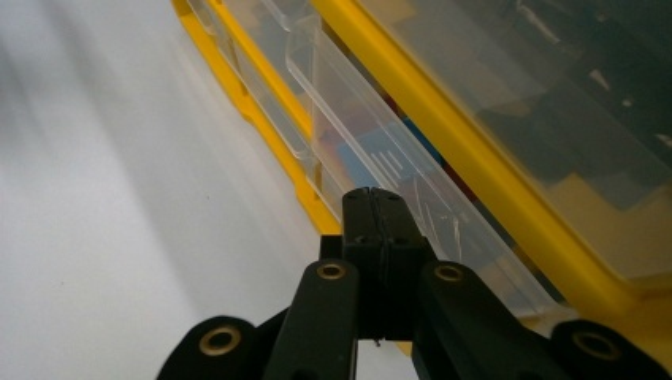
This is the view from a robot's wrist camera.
<question>Please report the distance between the lens and the point at (270,231). Answer in inches. Round it. Digits only.</question>
<answer>12</answer>
<question>what is the distance from camera to the point at (42,250) minus the distance to the point at (378,205)
Answer in inches. Round it. Digits only.</question>
<answer>7</answer>
<question>Looking at this photo, what's the depth of the point at (59,260)? Answer in inches. Round it. Digits only.</question>
<answer>11</answer>
<question>Estimate the distance between the camera and the point at (370,331). Answer in inches. Round it. Digits only.</question>
<answer>3</answer>
